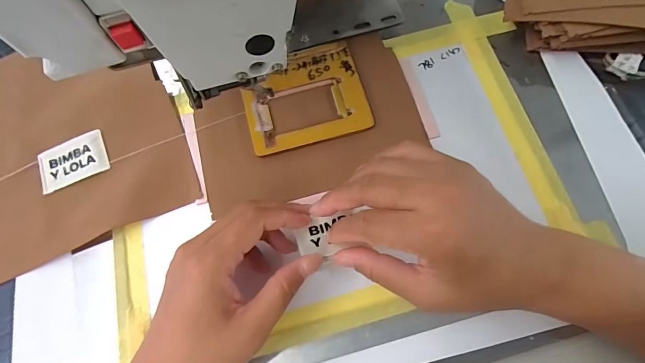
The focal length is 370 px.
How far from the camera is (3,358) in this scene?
0.271 m

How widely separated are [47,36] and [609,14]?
16.86 inches

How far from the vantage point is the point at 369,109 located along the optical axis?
324mm

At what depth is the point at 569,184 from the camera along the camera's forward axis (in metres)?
0.297

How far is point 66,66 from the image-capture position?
20.2cm

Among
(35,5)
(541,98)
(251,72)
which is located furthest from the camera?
(541,98)

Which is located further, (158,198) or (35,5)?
(158,198)

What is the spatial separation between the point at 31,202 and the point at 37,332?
10.6 cm

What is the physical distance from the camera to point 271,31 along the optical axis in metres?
0.222

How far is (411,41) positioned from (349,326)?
26.3 centimetres

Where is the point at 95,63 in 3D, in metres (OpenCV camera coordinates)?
(-0.125, -0.065, 0.206)

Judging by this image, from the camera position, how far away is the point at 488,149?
312 millimetres

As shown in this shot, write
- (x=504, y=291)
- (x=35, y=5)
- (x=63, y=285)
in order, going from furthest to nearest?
(x=63, y=285)
(x=504, y=291)
(x=35, y=5)

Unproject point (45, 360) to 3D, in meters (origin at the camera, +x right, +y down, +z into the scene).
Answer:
(-0.204, 0.132, 0.274)

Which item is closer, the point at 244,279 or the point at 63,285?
the point at 244,279

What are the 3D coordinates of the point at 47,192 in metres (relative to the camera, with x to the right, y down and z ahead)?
(-0.233, 0.010, 0.316)

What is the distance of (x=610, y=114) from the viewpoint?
1.047 feet

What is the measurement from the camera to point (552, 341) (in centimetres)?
27.9

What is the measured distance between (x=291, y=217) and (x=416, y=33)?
22.7 centimetres

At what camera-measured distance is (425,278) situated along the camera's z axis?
0.218 metres

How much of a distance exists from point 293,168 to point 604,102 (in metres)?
0.275

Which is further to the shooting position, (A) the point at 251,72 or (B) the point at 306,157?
(B) the point at 306,157

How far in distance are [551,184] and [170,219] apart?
0.308 m
